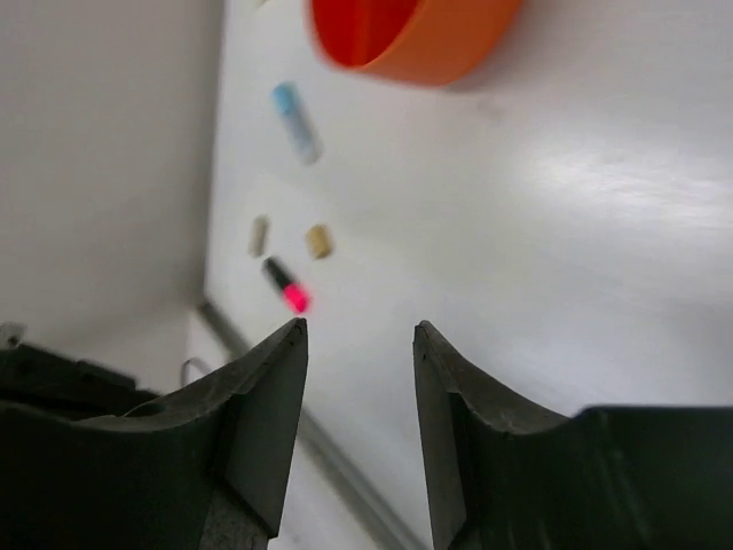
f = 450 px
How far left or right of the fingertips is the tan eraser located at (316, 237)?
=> Around 63 millimeters left.
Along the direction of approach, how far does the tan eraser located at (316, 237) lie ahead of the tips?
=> It's 272 millimeters.
